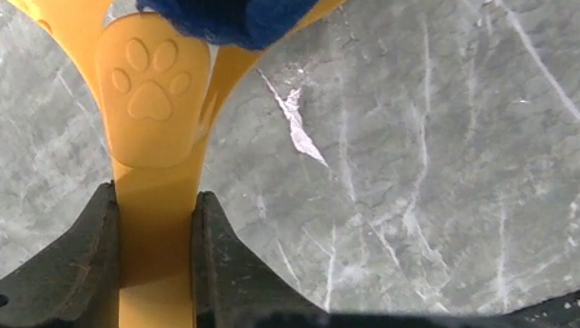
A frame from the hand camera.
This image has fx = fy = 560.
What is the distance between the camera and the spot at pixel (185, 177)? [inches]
4.5 in
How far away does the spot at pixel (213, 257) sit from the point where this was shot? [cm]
9.6 cm
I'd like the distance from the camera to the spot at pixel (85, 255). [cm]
9.2 cm
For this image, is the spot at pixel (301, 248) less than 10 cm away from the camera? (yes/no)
no
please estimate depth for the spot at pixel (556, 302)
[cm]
25.4 cm
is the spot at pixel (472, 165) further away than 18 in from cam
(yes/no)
no
